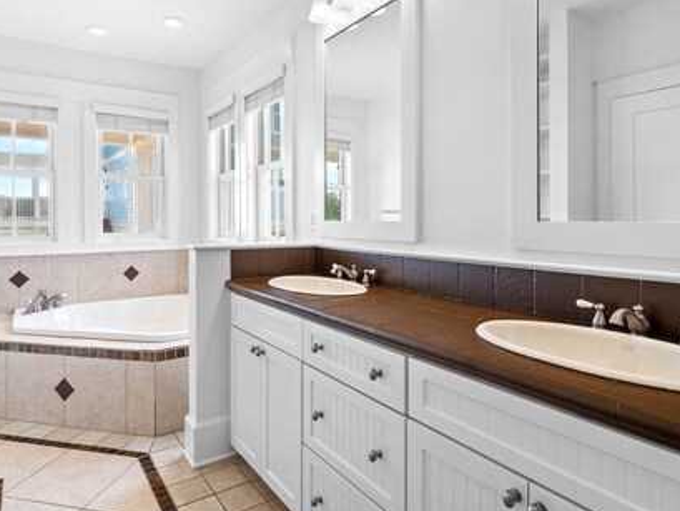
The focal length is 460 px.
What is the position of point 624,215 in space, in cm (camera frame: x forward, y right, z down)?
(130, 77, -11)

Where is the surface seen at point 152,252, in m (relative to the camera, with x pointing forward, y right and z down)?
(3.90, -1.64, -0.04)

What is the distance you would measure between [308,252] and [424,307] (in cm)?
101

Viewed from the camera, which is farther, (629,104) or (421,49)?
(421,49)

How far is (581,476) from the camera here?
870 mm

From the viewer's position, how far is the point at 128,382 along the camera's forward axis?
2.52 metres

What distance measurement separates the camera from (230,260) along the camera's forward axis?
2.21 metres

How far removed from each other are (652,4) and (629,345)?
0.87 m

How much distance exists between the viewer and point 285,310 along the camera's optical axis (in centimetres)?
173

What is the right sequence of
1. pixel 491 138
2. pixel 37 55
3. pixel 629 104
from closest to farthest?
pixel 629 104, pixel 491 138, pixel 37 55

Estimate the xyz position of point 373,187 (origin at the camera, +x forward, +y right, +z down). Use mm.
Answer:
(2140, 151, -324)

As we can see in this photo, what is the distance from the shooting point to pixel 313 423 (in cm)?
161

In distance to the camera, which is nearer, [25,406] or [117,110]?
[25,406]

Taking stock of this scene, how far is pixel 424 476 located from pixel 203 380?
1.32 meters

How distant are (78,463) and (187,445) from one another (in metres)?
0.51

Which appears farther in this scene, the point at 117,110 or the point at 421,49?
the point at 117,110

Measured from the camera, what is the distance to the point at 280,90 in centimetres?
281

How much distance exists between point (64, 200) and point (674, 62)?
3877mm

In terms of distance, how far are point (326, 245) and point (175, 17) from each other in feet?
6.31

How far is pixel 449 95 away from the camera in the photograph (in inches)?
68.4

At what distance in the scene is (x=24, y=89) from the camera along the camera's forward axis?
329cm

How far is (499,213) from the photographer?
161cm

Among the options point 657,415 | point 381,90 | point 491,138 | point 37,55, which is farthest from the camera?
point 37,55
